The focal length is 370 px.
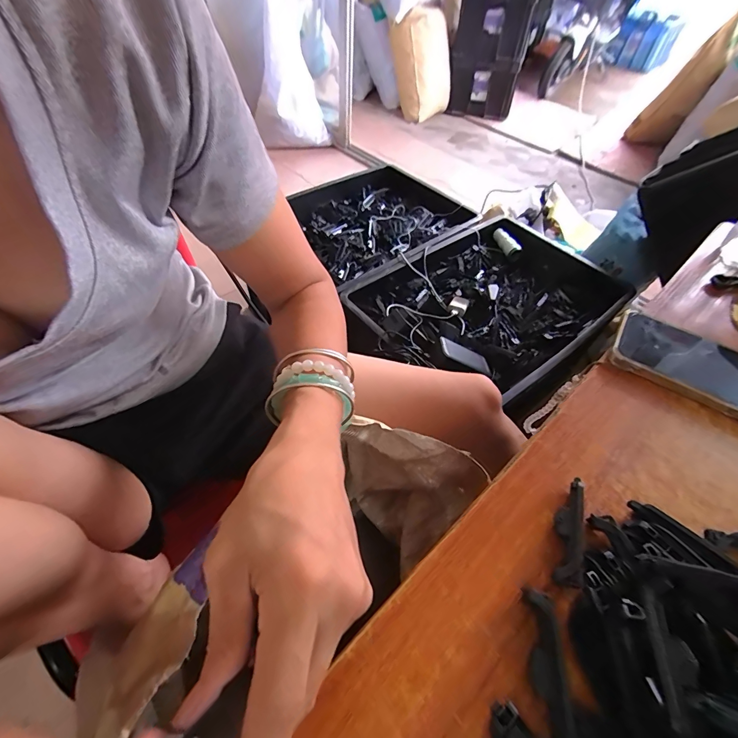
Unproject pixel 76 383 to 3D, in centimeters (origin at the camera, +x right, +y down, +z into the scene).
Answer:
(-19.9, 1.0, 25.2)

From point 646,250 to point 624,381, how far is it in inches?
29.35

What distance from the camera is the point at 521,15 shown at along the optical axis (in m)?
1.942

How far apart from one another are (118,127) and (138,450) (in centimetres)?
26.5

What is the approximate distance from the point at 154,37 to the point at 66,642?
1.557 feet

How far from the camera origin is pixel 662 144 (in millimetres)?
2051

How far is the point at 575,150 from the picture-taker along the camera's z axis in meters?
2.258

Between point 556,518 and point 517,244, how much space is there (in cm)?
90.7

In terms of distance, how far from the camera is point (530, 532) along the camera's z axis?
25.6 cm

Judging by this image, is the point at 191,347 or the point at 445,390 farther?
the point at 445,390

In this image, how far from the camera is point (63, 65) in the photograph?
0.145 meters

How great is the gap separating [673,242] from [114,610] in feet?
3.549

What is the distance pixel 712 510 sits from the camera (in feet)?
0.891

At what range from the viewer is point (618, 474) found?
0.931ft

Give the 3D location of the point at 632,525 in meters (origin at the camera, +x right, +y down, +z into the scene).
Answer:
(0.179, 0.106, 0.251)

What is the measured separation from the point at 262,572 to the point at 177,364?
0.239 m

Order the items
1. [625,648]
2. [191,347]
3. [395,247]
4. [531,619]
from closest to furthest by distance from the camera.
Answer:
1. [625,648]
2. [531,619]
3. [191,347]
4. [395,247]

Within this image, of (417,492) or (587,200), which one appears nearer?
(417,492)

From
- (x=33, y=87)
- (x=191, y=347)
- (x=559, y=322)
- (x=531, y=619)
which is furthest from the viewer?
(x=559, y=322)

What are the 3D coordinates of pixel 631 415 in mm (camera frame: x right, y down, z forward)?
(226, 40, 320)

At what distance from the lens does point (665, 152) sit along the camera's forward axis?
1943mm

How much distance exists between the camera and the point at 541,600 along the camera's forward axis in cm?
21.8
